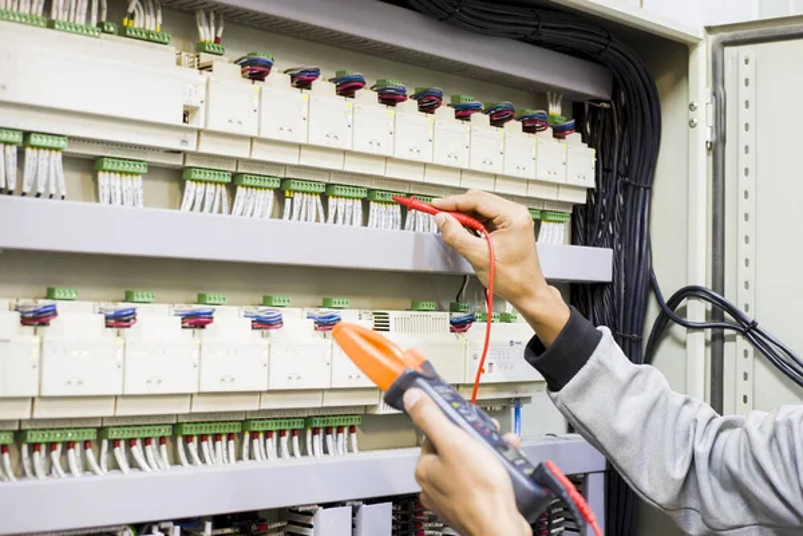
I want the one farther from the camera, the surface at (486, 327) or the green terminal block located at (58, 436). Use a full sentence.

For the surface at (486, 327) versus the green terminal block located at (58, 436), the deeper object is the surface at (486, 327).

I want the one farther from the camera, the surface at (523, 176) or the surface at (214, 63). Use a full sentence.

For the surface at (523, 176) versus the surface at (214, 63), the deeper object is the surface at (523, 176).

What's the straight distance from the green terminal block located at (58, 436) over to the jacket cuff located at (564, 351)? Use a full sentence.

Taking depth into account, the green terminal block located at (58, 436) and the jacket cuff located at (564, 351) are 0.59 m apart.

In this picture, how far from the camera is the wire bundle located at (43, 173)? Use a full sentence.

The range from the camera to the wire bundle located at (43, 173) is 1.57 m.

Say the depth of the jacket cuff. Use a full sentence.

The estimated depth of the jacket cuff from the camera is 1.66 m.

From the wire bundle located at (43, 173), how far is the surface at (295, 410)? Use a full sentence.

From the wire bundle located at (43, 173) to the surface at (295, 410) it is 0.43 m.

i need the depth for the surface at (295, 410)
Use a full sentence.

The camera is separated from the surface at (295, 410) by 1.76 m.

Please determine how far apart the surface at (486, 327) and the surface at (523, 176) are. Use a full sentence.

The straight-line distance between the surface at (486, 327) and the surface at (523, 176) is 0.22 m.

